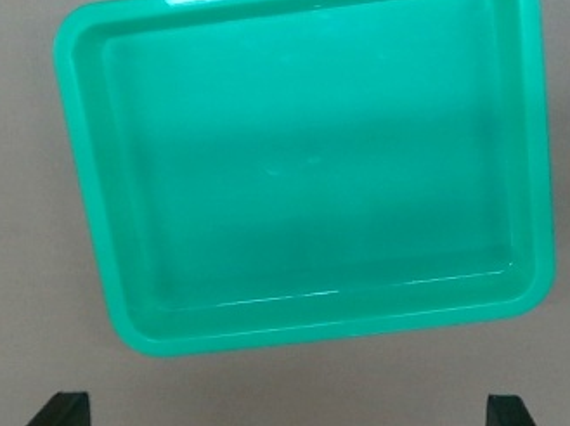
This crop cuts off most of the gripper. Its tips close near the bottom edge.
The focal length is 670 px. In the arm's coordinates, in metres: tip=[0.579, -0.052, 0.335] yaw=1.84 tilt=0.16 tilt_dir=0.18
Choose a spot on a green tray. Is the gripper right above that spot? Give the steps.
Green tray: pixel (310, 153)
Where the gripper would land: (324, 126)
Offset right in the picture: about -0.011 m
Offset up in the picture: about -0.020 m
Picture right, in the arm's axes = (cos(yaw), sin(yaw)) = (cos(1.84), sin(1.84)) = (-0.266, 0.964)
Picture up, in the arm's axes = (-sin(yaw), cos(yaw)) = (-0.964, -0.266)
Move = offset right * picture right + offset up * picture up = -0.011 * (-0.266, 0.964) + (-0.020) * (-0.964, -0.266) = (0.022, -0.005) m
Target = tip + move = (0.579, -0.052) + (0.022, -0.005) = (0.601, -0.057) m
Length of the move = sqrt(0.022^2 + (-0.005)^2) = 0.023 m
Lined up (within 0.02 m)? 0.023 >= 0.02, so no
